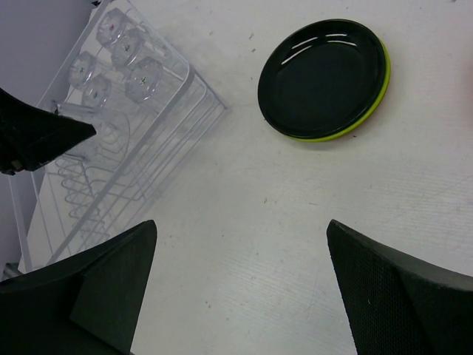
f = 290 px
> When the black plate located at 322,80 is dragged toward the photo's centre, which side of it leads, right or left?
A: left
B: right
A
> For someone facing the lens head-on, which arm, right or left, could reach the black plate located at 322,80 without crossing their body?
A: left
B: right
A
